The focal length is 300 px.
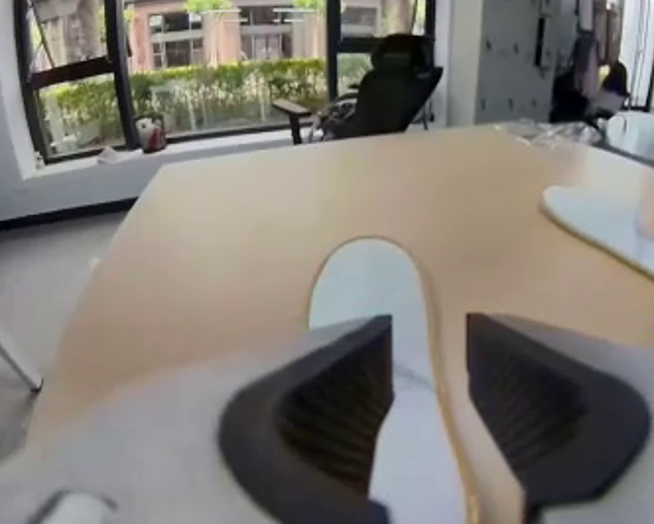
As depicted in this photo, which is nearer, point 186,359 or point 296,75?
point 186,359

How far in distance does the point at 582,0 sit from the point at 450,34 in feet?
4.93

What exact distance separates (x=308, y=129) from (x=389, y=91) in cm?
129.8

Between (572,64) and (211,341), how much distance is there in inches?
129.36

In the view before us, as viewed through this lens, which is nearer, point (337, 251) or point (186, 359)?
point (186, 359)

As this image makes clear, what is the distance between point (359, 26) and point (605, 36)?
2.37m

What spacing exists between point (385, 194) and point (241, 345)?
28.4 centimetres

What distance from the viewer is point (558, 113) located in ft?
6.77

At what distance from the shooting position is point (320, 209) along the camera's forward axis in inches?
16.06

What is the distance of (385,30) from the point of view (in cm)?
185.3

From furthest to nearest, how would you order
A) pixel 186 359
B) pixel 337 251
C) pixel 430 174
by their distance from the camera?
1. pixel 430 174
2. pixel 337 251
3. pixel 186 359

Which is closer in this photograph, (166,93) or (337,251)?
(337,251)

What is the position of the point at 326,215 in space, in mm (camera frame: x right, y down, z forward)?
(-2, -59, 393)

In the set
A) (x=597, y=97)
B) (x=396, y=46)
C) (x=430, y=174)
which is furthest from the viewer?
(x=597, y=97)

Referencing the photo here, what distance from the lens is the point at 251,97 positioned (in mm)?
2082

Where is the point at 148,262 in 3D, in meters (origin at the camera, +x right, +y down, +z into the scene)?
(-0.205, 0.010, 0.346)

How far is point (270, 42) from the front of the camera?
184.4cm

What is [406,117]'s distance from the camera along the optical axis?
3.828 feet

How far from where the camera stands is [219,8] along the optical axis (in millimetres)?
1646

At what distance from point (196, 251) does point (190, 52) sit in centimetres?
222.3

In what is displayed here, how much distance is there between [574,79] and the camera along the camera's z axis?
5.720 feet

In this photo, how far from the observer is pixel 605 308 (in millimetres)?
195

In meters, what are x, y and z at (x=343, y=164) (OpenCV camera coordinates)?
(0.026, -0.179, 0.538)
